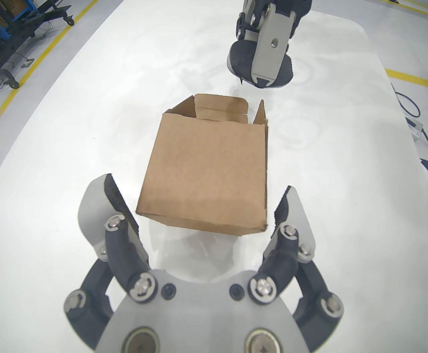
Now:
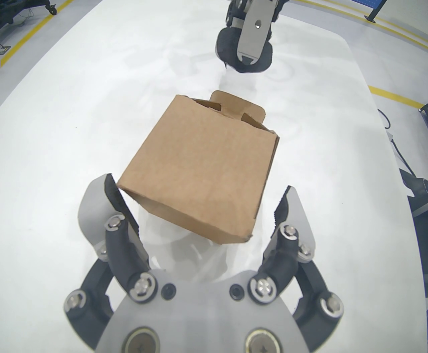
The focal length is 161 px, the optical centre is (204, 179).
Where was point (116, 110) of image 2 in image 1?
[127, 119]
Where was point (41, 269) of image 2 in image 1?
[66, 262]
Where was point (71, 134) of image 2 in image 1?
[89, 143]
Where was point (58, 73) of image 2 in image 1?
[76, 87]
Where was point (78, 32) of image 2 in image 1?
[92, 47]
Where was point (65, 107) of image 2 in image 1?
[83, 119]
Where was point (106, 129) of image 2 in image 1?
[119, 137]
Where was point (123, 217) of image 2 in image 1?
on the gripper
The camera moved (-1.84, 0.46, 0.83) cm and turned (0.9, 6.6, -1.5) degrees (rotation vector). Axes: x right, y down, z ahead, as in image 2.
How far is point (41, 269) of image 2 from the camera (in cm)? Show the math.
Same point in image 1: (66, 262)
Lens distortion: too large to triangulate
Depth ≈ 13.3 cm
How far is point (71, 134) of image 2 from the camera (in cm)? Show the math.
Same point in image 1: (89, 143)
Lens distortion: too large to triangulate
Depth ≈ 18.7 cm
